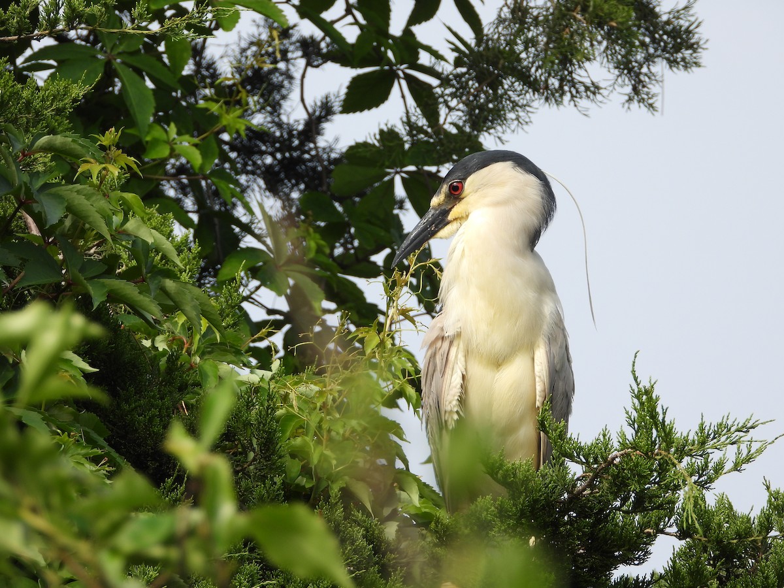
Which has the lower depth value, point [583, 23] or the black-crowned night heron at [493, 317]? the black-crowned night heron at [493, 317]
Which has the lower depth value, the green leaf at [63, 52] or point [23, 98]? point [23, 98]
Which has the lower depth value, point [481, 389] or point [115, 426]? point [115, 426]
